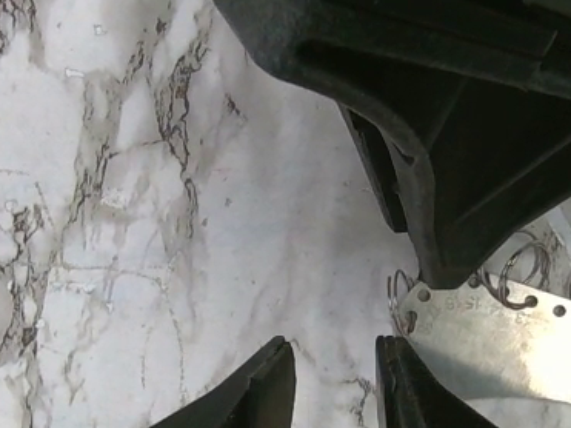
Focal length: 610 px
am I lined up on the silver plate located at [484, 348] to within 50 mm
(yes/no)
no
